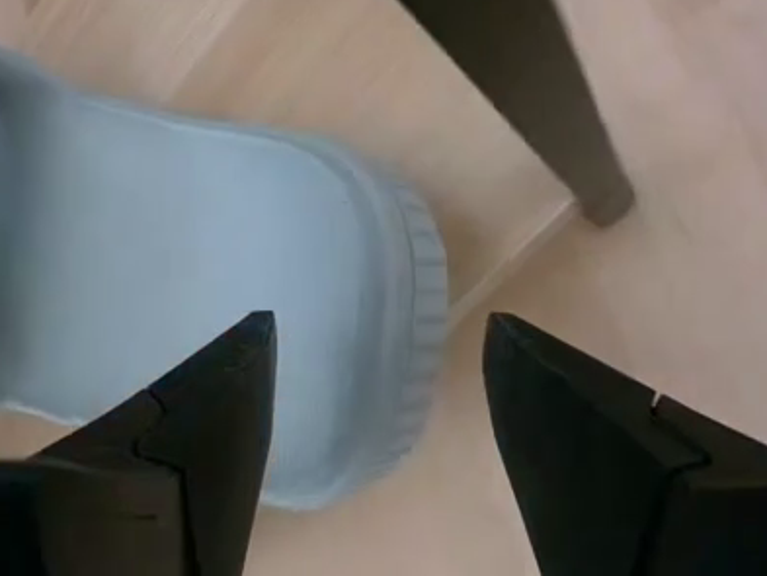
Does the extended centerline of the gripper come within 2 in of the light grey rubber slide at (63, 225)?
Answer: no
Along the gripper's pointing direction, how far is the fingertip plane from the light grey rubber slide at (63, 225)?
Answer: 3.3 in
